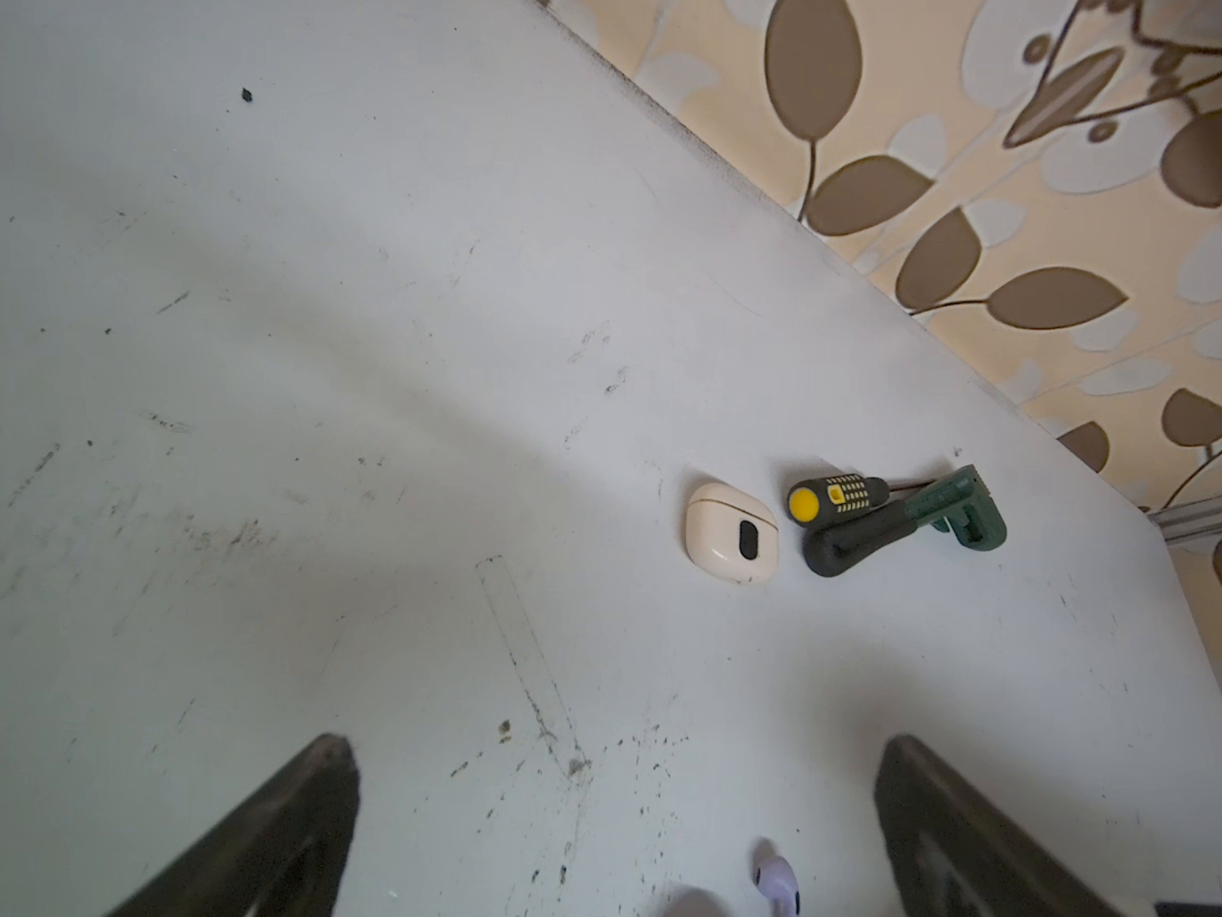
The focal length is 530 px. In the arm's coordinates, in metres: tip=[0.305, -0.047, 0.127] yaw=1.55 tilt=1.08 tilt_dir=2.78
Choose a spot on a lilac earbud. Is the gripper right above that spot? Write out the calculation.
Lilac earbud: pixel (772, 876)
Going straight down, the gripper lands at: (431, 782)
Error right in the picture ≈ 0.143 m
Error up in the picture ≈ -0.033 m
Picture right, in the arm's axes = (cos(yaw), sin(yaw)) = (cos(1.55), sin(1.55)) = (0.021, 1.000)
Picture up, in the arm's axes = (-sin(yaw), cos(yaw)) = (-1.000, 0.021)
Move = error right · picture right + error up · picture up = 0.143 · (0.021, 1.000) + (-0.033) · (-1.000, 0.021) = (0.036, 0.142) m
Target = tip + move = (0.305, -0.047) + (0.036, 0.142) = (0.341, 0.095) m
Length of the move = √(0.036² + 0.142²) = 0.146 m
Lined up (within 0.02 m)? 0.146 ≥ 0.02, so no
